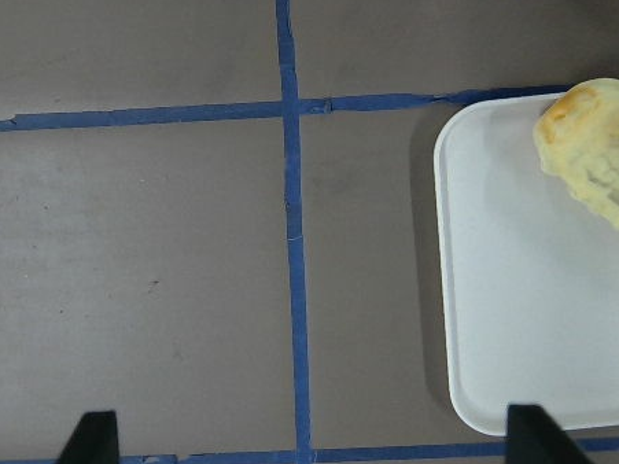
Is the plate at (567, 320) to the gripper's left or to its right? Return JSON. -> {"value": "right"}
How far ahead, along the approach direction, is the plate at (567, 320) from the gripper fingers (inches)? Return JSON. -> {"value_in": 10.0}
